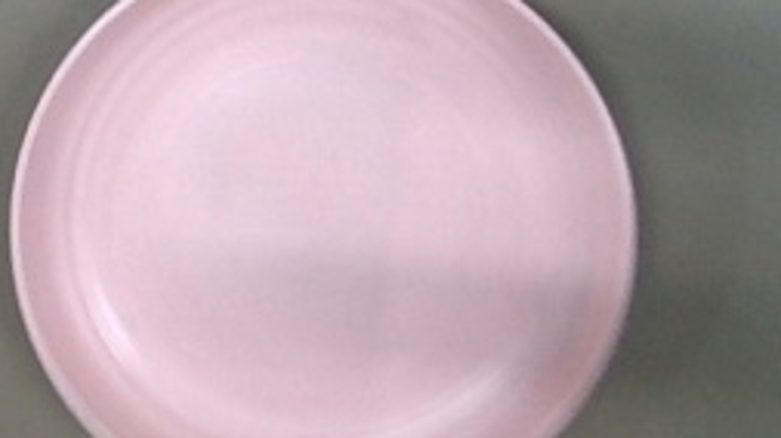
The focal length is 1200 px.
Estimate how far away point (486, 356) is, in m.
0.41
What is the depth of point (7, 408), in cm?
42.9
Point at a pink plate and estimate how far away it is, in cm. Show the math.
Position in the image: (325, 183)
Endpoints: (13, 232), (634, 232)
Size in pixels = 634 - 13 = 621 px
Actual size: about 20.3 cm
Distance = focal length * actual size / size in pixels = 1200 * 20.3 / 621 = 39.2 cm
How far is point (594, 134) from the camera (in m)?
0.38
